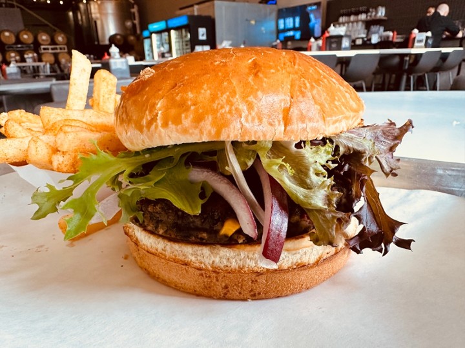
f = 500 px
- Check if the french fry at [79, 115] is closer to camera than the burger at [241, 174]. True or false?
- false
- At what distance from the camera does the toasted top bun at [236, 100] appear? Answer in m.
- about 0.212m
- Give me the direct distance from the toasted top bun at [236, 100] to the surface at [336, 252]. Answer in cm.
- about 8.9cm
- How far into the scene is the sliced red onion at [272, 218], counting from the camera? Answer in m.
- about 0.213m
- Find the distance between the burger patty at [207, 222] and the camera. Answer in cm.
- about 22.4cm
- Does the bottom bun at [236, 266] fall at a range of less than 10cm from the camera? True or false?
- false
